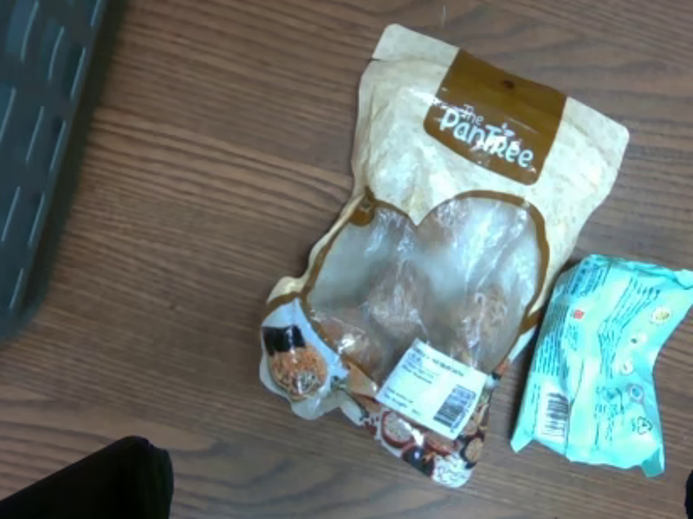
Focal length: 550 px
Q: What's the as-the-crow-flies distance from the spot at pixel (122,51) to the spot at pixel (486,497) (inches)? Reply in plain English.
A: About 12.9 inches apart.
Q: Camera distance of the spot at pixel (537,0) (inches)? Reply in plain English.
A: It's 12.6 inches away.
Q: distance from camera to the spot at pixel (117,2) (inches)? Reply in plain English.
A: About 12.4 inches.
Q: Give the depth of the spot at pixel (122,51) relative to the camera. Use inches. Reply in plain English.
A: 13.0 inches.
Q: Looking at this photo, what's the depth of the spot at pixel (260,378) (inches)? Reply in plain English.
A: The camera is 12.4 inches from the spot at pixel (260,378).
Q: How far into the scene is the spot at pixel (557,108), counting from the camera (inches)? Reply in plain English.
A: About 11.8 inches from the camera.
